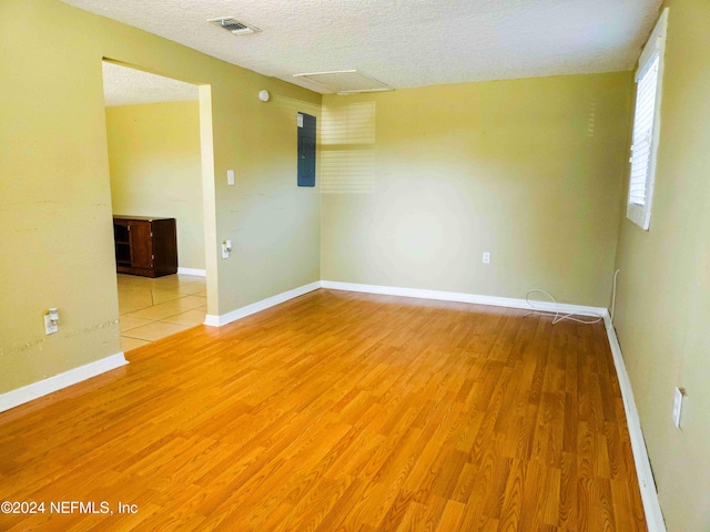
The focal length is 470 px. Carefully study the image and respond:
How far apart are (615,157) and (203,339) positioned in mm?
3782

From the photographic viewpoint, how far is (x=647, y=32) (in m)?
2.93

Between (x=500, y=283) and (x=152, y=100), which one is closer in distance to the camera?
(x=500, y=283)

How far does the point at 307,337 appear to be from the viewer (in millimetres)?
3652

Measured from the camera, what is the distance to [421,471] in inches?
76.5

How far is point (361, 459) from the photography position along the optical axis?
2025 millimetres

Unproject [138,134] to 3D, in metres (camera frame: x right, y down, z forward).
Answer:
(-2.87, -1.74, 6.16)

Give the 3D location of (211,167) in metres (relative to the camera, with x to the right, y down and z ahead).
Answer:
(-1.15, -0.79, 3.73)

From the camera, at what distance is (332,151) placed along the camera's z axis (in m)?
5.18

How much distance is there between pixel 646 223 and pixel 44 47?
10.8 feet

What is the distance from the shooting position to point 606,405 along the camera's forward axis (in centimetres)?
256

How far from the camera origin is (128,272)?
5.96m

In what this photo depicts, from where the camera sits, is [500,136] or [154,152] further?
[154,152]

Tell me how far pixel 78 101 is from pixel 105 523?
223cm

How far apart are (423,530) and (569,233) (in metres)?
3.44

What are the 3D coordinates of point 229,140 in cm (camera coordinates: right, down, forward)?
(-104, -104, 386)

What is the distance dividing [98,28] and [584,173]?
12.8 ft

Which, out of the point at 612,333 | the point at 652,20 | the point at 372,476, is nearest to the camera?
the point at 372,476

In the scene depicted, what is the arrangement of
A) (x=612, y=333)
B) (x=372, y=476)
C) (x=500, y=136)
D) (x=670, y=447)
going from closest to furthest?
1. (x=670, y=447)
2. (x=372, y=476)
3. (x=612, y=333)
4. (x=500, y=136)

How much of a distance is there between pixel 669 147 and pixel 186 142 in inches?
209

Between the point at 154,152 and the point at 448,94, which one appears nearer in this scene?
the point at 448,94

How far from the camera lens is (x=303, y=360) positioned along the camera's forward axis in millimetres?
3162

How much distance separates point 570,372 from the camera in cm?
300
